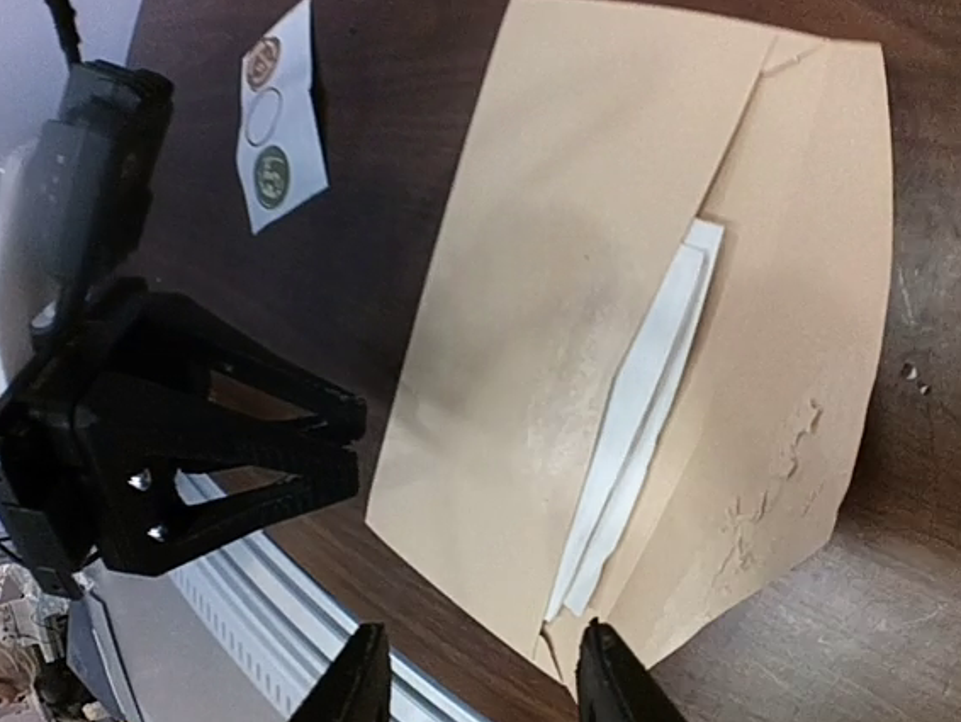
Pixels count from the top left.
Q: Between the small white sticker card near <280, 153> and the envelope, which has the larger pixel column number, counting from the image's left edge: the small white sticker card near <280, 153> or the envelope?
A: the envelope
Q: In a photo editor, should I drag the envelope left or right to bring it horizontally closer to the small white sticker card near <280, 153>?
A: left
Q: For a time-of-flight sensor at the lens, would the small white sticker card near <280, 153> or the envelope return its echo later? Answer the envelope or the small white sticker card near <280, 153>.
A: the small white sticker card
